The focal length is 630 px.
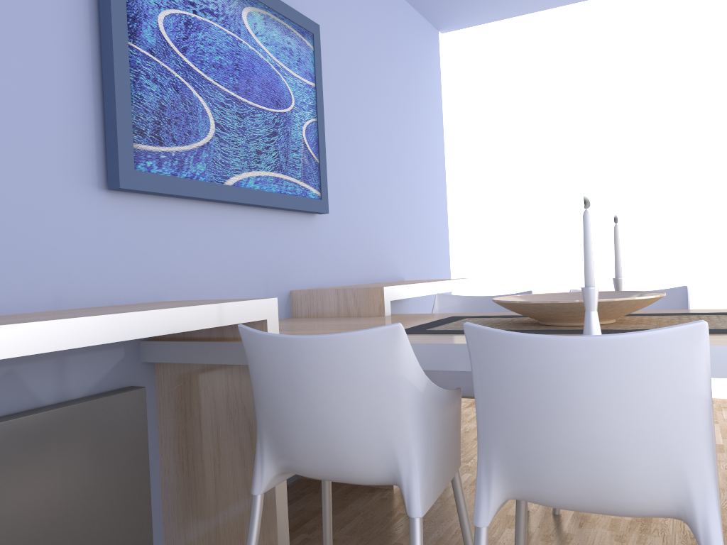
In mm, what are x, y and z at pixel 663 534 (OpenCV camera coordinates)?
(982, 856, 2061)

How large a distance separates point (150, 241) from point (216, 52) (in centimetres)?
76

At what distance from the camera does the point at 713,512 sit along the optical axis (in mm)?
1123

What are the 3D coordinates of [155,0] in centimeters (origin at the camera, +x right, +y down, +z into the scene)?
(-68, -89, 206)

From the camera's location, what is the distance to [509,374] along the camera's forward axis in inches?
47.8

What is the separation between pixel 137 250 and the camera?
2.03 m

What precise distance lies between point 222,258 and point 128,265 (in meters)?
0.46

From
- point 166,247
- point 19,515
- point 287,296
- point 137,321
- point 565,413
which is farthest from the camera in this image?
point 287,296

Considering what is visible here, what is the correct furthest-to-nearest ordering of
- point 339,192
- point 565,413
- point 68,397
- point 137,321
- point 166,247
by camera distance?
point 339,192
point 166,247
point 68,397
point 137,321
point 565,413

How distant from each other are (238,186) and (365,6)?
5.89 ft

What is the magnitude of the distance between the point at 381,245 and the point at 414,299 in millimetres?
572

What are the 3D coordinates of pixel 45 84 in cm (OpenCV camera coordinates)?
(-89, -53, 176)

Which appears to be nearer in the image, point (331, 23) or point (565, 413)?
point (565, 413)

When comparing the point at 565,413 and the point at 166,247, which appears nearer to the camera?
the point at 565,413

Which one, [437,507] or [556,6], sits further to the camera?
[556,6]

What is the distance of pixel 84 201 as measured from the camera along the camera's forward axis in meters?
1.86

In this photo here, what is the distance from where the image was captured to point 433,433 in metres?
1.46

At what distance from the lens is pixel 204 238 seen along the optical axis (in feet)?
7.62

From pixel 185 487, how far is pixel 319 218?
4.79 feet

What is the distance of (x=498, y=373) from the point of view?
123 centimetres

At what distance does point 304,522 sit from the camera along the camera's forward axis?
2.30 meters

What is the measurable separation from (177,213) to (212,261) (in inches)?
9.5

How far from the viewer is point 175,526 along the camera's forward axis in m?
2.05
